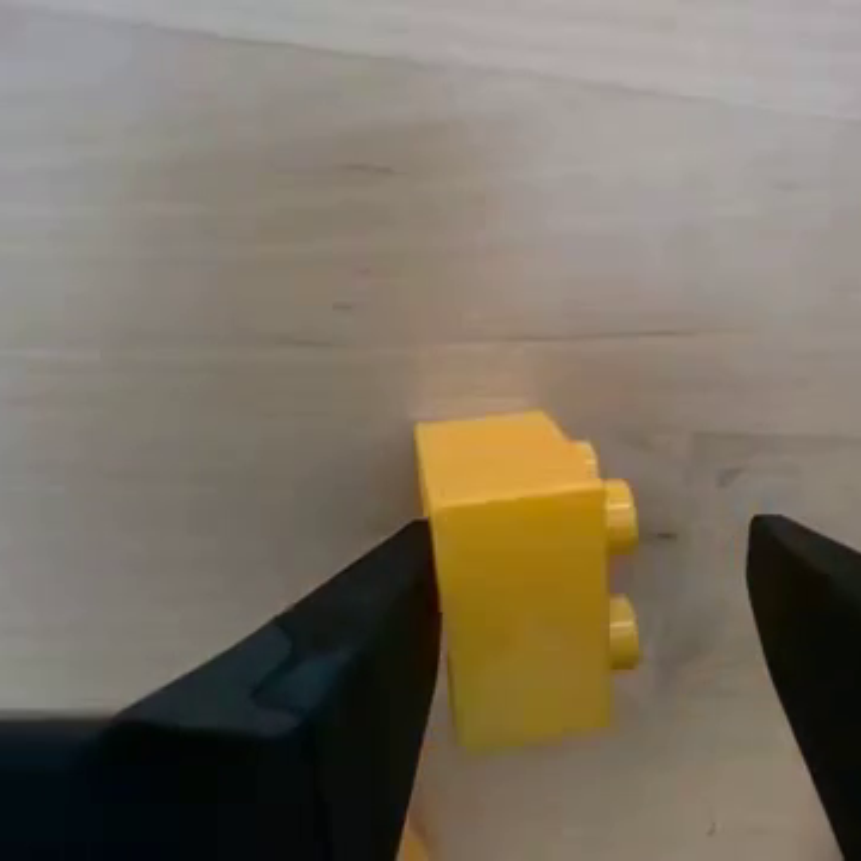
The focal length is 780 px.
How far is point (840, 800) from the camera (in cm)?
8.2
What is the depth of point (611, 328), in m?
0.115
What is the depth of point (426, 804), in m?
0.132
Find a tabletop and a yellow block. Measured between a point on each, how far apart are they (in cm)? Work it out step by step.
Tabletop: pixel (120, 266), depth ≈ 10.1 cm
Yellow block: pixel (520, 575), depth ≈ 9.2 cm
Gap across the image ≈ 6.5 cm
Depth gap = 10.1 - 9.2 = 0.9 cm
Total distance = √(gap across the image² + depth gap²) = √(6.5² + 0.9²) = 6.6 cm
